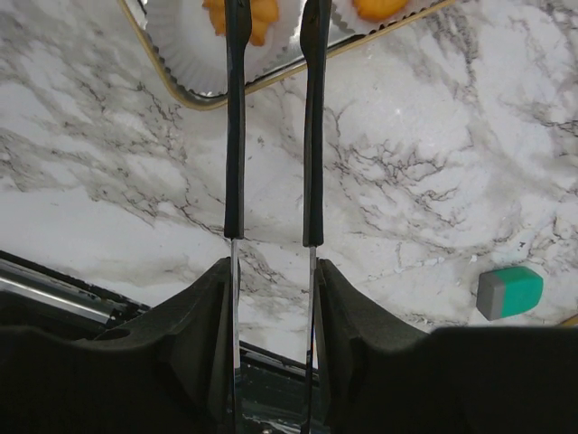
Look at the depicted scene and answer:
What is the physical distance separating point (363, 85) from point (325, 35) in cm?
12.4

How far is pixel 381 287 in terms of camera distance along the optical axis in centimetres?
32.1

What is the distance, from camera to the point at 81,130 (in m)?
0.232

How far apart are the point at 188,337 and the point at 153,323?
0.43 inches

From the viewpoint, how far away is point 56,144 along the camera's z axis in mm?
233

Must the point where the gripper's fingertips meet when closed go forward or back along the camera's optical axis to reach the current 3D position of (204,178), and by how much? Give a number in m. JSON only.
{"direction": "forward", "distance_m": 0.108}

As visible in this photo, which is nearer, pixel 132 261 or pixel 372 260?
pixel 132 261

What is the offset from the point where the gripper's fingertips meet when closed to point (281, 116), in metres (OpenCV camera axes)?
(-0.001, -0.091, 0.096)

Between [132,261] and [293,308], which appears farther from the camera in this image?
[293,308]

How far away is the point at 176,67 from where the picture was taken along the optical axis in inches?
7.91

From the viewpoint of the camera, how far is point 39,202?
9.78 inches

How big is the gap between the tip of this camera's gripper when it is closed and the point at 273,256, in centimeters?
14.4

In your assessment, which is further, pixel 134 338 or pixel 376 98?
pixel 376 98

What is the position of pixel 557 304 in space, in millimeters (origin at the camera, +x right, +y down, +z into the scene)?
(274, 85, 361)

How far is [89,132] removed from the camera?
23.3 cm

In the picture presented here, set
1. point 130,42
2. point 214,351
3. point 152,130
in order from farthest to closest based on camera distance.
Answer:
point 152,130 > point 130,42 > point 214,351

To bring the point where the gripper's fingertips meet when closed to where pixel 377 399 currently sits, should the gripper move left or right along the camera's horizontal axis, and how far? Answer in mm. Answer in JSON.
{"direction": "right", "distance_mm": 20}

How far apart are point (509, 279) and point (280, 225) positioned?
213mm

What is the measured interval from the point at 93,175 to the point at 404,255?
0.253 m

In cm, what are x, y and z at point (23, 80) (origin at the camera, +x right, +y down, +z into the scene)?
(-16.5, -8.7, 21.5)

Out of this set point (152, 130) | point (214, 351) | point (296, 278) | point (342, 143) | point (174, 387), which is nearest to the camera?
point (174, 387)

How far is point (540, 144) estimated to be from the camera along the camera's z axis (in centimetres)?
28.0

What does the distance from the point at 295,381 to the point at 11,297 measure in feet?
0.849

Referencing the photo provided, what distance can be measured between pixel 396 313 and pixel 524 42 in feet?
0.787

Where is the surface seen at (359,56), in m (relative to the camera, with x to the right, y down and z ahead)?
(0.045, -0.110, 0.235)

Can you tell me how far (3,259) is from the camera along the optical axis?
263 millimetres

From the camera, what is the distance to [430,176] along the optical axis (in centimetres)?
28.0
